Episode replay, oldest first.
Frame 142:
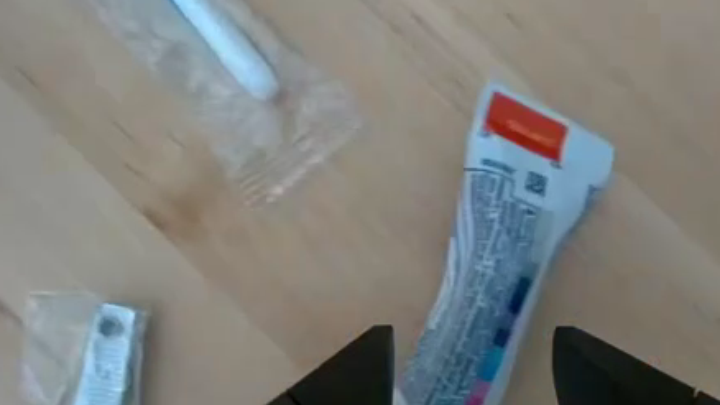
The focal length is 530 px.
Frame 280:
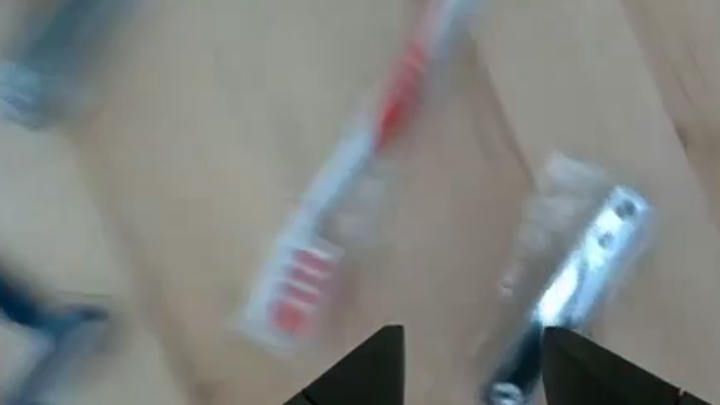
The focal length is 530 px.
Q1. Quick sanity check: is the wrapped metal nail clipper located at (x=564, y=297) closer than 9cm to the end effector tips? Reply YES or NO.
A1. YES

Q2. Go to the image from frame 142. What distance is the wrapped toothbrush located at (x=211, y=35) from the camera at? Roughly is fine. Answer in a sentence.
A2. The camera depth at the wrapped toothbrush located at (x=211, y=35) is 13cm.

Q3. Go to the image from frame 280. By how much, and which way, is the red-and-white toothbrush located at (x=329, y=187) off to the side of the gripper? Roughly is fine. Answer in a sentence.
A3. To line the gripper up with the red-and-white toothbrush located at (x=329, y=187), it needs to move 4cm to the left.

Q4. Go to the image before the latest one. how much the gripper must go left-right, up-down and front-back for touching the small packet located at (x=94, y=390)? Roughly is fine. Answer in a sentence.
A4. For the jaws to reach the small packet located at (x=94, y=390), they need to travel 10cm to the left, 3cm down and 2cm forward.

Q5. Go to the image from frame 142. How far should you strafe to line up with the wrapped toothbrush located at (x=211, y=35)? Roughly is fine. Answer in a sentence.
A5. Seen from the wrist camera, the wrapped toothbrush located at (x=211, y=35) is offset from the fingertips by 7cm to the left.

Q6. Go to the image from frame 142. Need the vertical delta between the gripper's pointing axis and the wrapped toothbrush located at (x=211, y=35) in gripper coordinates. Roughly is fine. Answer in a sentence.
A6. The gripper's vertical error to the wrapped toothbrush located at (x=211, y=35), expressed in its own frame, is 6cm up.

